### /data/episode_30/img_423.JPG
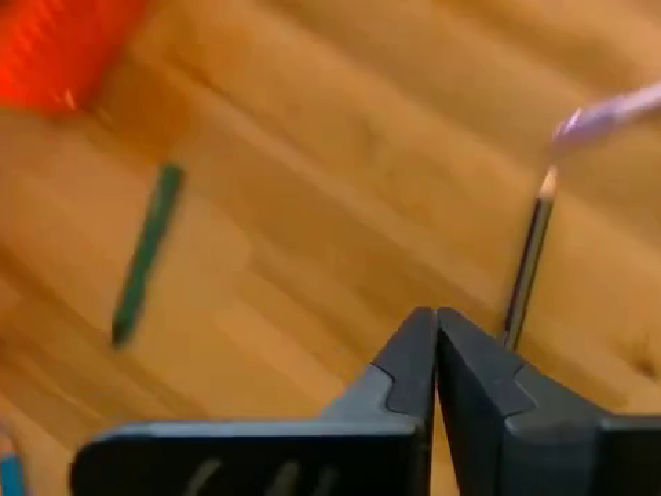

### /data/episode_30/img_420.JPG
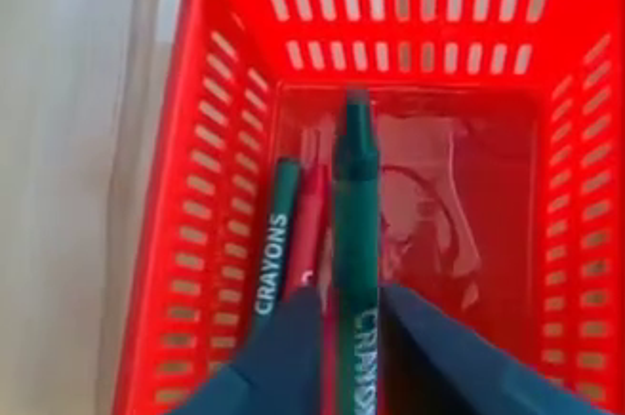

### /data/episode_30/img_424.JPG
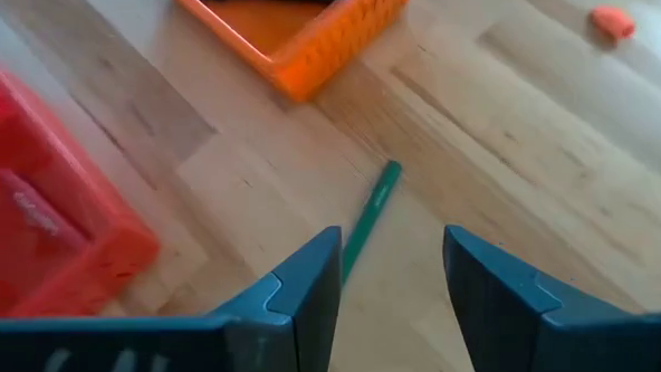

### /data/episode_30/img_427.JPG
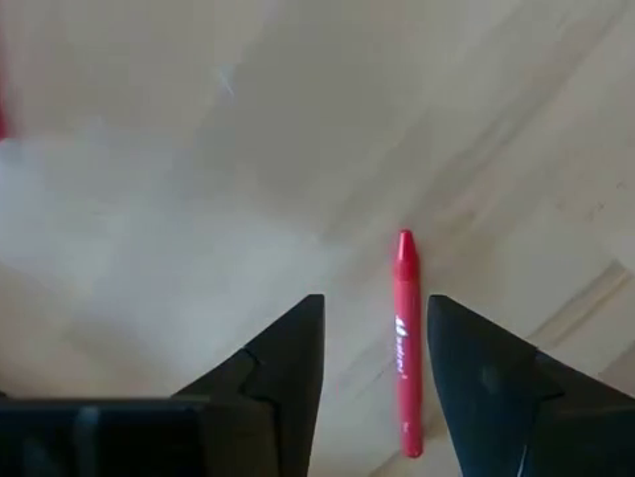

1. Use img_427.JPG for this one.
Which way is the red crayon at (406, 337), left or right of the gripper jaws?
Right.
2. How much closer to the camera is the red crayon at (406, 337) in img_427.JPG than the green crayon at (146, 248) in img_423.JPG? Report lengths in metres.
0.066 m.
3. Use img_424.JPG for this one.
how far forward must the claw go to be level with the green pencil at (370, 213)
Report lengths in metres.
0.060 m.
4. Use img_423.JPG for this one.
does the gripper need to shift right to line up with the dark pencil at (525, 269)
Yes.
